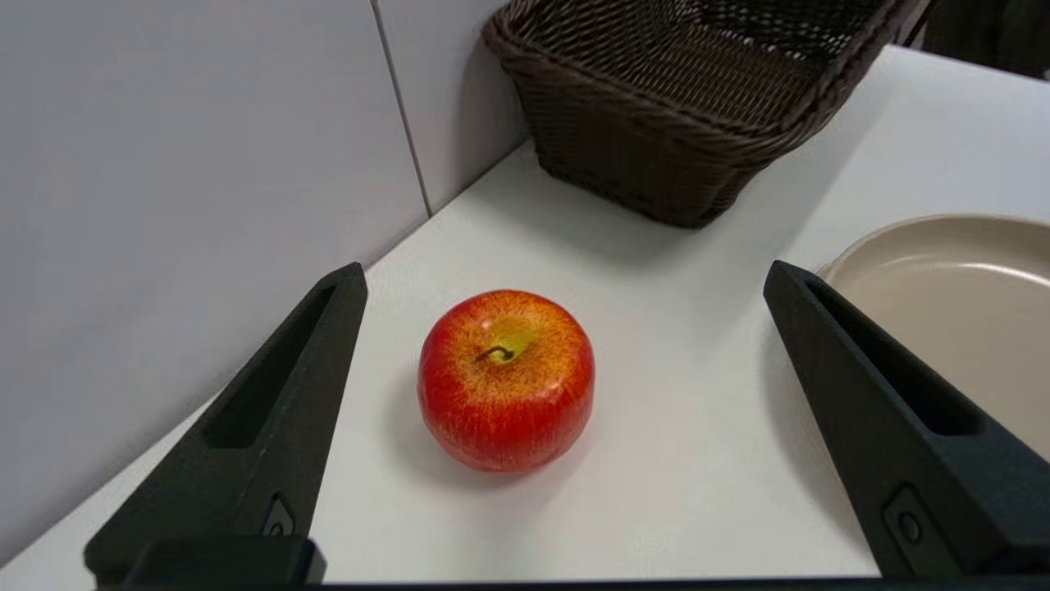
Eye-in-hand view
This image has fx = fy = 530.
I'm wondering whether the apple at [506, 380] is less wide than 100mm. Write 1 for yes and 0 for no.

1

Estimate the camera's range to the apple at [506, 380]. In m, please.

0.221m.

